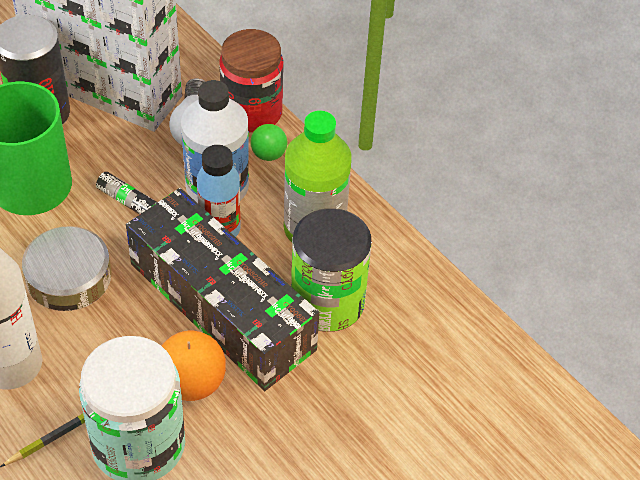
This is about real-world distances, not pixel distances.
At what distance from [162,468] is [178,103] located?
1.518 ft

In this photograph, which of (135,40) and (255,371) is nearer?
(255,371)

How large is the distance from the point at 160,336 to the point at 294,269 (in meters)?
0.15

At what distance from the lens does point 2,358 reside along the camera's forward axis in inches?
47.00

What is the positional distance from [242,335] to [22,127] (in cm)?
35.9

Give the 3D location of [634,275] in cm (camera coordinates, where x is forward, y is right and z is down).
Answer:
(242.2, 58.2, 6.6)

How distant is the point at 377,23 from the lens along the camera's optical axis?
90.87 inches

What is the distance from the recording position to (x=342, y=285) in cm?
122.4

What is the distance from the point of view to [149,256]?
4.185ft

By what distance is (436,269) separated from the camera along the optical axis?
134.0cm

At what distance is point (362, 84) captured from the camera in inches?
105.88

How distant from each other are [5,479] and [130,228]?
10.40 inches

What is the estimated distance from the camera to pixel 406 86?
8.826ft

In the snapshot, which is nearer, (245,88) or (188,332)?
(188,332)

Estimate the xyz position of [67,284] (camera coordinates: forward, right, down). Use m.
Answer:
(1.270, -0.245, 0.043)

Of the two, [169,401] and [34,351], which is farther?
[34,351]

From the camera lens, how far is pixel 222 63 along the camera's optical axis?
138.9 centimetres

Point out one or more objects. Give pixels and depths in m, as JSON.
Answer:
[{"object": "jar", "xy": [133, 409], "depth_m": 1.087}, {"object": "battery", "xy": [124, 193], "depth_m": 1.360}]
